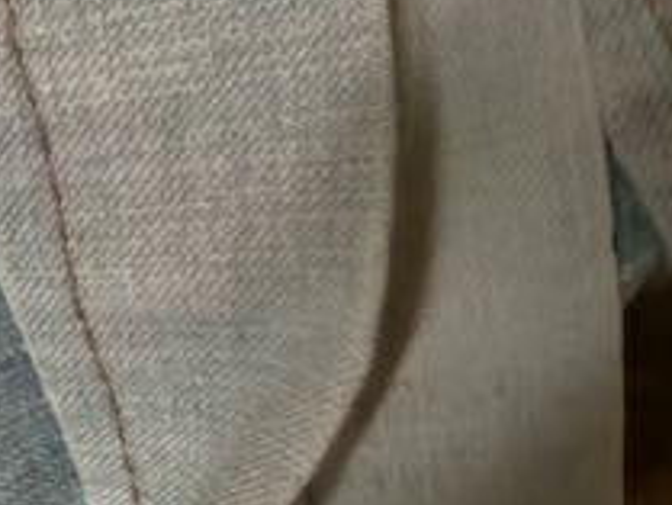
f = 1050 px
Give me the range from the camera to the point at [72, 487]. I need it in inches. About 4.5 in.
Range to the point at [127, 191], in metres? About 0.105 m.
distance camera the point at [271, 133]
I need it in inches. About 4.0 in.
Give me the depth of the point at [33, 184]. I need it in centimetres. About 10.6 cm.
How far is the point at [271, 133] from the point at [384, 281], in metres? About 0.018 m.
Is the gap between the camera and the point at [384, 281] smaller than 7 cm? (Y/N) N.
